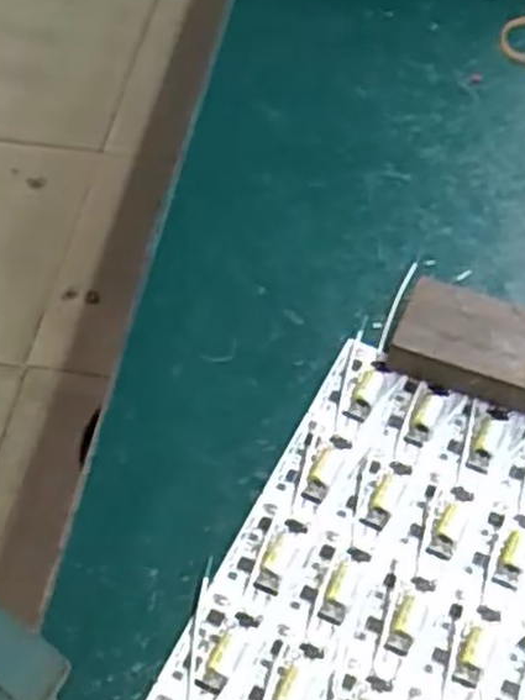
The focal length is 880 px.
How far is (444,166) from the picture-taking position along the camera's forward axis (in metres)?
0.37

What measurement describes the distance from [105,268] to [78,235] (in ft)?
0.28

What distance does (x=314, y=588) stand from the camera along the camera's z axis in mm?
271

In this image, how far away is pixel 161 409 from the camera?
1.032 ft

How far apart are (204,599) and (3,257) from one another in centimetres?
112.4

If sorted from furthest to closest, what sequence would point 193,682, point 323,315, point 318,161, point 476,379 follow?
1. point 318,161
2. point 323,315
3. point 476,379
4. point 193,682

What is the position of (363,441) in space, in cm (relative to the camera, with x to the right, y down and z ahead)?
(3.5, 3.1, 30.0)

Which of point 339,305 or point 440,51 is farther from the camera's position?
point 440,51

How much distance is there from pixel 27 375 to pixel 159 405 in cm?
92.0

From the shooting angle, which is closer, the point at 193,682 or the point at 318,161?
the point at 193,682

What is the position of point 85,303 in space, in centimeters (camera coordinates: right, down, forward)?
(-24.1, -6.2, 123.8)

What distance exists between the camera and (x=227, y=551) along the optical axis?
0.918 feet

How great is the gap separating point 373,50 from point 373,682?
0.942ft

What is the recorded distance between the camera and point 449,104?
389mm

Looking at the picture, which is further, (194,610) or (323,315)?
(323,315)

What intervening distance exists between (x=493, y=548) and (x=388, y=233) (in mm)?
136

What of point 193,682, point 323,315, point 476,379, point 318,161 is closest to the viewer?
point 193,682

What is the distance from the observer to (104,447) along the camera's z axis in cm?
30.6

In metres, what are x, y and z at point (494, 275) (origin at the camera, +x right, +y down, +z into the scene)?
(0.089, -0.028, 0.339)

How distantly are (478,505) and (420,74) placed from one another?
0.20m

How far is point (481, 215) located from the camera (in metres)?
0.35

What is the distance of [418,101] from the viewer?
0.39 m

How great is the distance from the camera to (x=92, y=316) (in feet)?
4.01
